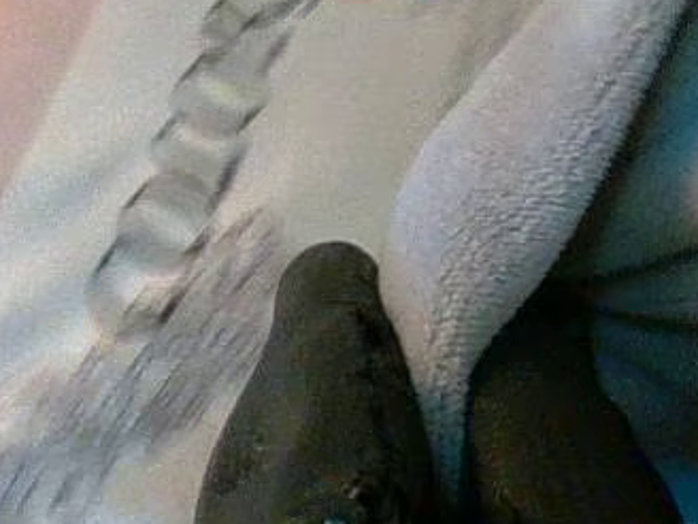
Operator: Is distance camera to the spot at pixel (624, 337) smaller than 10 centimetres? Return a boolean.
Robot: true
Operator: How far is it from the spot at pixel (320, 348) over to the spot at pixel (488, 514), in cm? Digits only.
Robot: 1.8
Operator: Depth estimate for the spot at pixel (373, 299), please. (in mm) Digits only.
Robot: 75
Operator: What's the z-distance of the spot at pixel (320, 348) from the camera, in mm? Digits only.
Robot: 71
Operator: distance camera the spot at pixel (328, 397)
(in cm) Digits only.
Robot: 6.6
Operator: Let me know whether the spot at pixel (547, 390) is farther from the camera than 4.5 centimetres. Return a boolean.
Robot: true
